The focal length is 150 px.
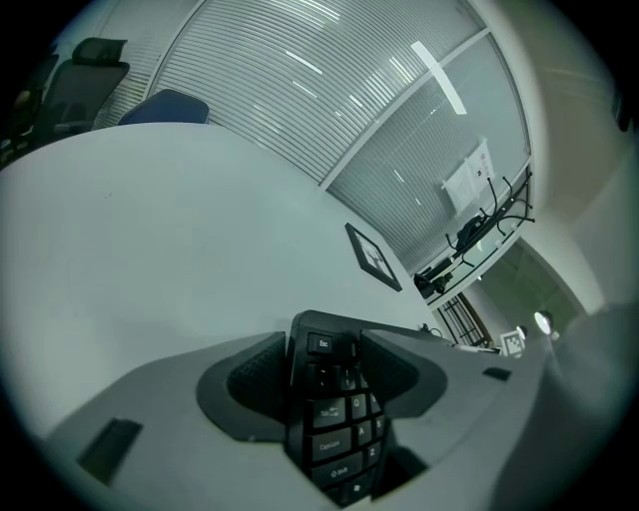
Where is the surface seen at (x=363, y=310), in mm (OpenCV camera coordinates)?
(63, 80, 205)

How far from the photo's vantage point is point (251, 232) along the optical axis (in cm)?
16.6

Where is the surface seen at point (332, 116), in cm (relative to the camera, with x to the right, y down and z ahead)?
(5.4, -58.9, 49.8)

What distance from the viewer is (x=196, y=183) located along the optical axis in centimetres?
15.3

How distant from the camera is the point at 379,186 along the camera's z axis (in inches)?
28.49

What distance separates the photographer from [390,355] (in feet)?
0.225

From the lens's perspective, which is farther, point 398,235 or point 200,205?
point 398,235

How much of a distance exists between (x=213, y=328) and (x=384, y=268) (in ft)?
1.298

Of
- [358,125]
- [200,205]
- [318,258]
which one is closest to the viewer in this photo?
[200,205]

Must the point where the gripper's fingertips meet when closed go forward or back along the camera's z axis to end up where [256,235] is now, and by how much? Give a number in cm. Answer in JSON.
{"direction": "forward", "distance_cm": 5.9}

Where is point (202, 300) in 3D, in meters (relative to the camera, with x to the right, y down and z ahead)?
(-0.082, 0.032, 0.086)

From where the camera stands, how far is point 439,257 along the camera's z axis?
105.5cm

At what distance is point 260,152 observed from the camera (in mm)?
475

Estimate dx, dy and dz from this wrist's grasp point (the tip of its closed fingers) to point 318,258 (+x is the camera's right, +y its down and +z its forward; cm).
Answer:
(-1.1, -4.8, 11.2)

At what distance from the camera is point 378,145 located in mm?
591

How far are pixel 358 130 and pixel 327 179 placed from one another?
0.267 meters

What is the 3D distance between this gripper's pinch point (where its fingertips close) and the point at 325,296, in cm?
6.6

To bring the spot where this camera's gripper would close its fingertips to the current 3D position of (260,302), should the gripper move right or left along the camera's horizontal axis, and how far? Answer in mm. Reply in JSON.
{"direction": "left", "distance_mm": 58}

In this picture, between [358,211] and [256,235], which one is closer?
[256,235]

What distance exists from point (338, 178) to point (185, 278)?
74.7 centimetres

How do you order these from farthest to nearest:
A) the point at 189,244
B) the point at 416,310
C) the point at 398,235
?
the point at 398,235, the point at 416,310, the point at 189,244

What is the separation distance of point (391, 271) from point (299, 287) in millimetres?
333

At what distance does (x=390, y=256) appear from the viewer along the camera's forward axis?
24.25 inches

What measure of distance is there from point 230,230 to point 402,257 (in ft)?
3.869

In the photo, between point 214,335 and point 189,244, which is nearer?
point 214,335

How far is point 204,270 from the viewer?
3.95 inches

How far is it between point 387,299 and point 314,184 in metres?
0.558
